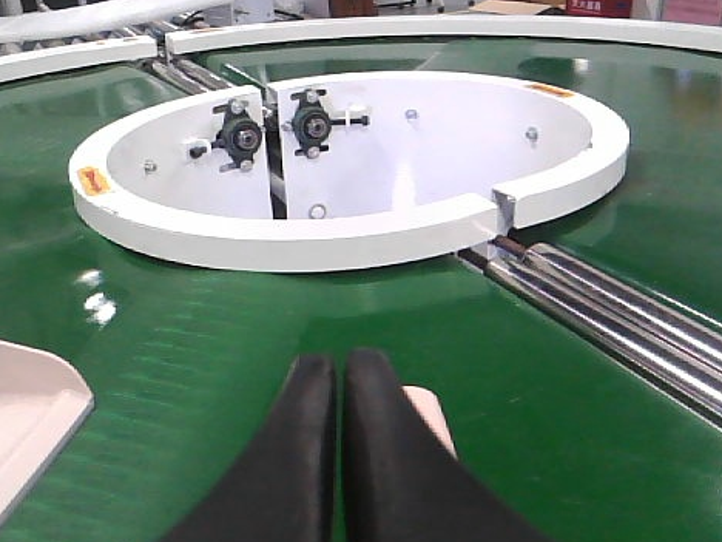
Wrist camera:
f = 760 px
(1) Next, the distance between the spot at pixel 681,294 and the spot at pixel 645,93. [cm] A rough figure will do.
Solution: 64 cm
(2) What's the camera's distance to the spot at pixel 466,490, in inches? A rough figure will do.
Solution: 3 in
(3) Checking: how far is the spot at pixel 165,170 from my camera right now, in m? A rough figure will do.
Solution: 1.00 m
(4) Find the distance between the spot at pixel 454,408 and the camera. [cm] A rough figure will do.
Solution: 50 cm
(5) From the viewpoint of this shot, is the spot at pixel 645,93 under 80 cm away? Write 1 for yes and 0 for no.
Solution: 0
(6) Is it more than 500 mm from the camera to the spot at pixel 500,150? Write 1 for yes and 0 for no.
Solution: 1
